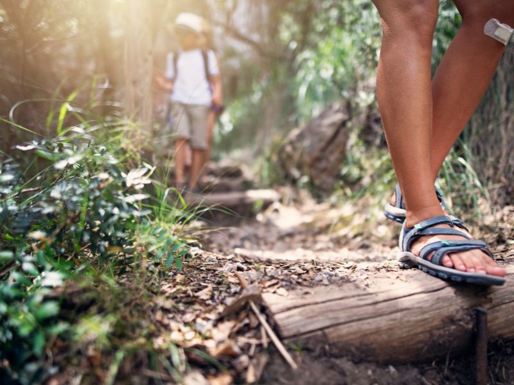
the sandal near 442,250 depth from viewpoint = 998 mm
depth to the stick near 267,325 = 911 mm
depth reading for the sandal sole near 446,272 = 984 mm
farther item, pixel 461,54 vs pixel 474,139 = pixel 474,139
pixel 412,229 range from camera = 1065 mm
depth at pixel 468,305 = 974 mm
